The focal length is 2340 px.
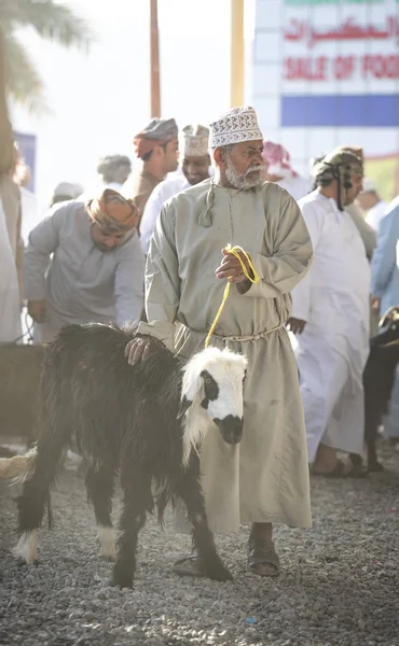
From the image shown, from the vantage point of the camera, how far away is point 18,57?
54388 millimetres

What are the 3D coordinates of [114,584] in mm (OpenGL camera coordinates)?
(-363, -1120, -10015)

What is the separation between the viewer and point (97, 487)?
1129 cm

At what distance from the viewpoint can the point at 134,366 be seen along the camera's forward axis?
1047 cm

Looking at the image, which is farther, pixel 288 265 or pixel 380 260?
pixel 380 260

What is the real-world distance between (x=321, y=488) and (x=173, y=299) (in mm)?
5133

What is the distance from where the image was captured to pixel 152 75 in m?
19.1

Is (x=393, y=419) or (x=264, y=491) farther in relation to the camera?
(x=393, y=419)

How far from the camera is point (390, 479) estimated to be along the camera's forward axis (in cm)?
1648

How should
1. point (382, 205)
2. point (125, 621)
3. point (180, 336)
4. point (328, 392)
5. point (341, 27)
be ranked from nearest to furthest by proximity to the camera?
point (125, 621) < point (180, 336) < point (328, 392) < point (382, 205) < point (341, 27)

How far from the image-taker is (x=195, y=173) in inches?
651

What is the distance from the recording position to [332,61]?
41.2 meters

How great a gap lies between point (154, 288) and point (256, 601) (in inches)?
67.1

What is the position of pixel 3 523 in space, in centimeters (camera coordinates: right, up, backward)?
(-105, -108, -1254)

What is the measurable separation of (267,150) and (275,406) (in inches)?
361

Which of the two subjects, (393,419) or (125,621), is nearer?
(125,621)

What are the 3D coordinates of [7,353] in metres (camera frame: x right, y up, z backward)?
(-1.19, -0.19, -14.44)

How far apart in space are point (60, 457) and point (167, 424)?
1206 mm

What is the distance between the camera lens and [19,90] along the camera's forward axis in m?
54.6

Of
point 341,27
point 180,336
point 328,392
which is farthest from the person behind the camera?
point 341,27

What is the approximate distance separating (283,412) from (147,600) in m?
1.47

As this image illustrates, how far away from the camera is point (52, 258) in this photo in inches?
637

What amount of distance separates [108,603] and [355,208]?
928 cm
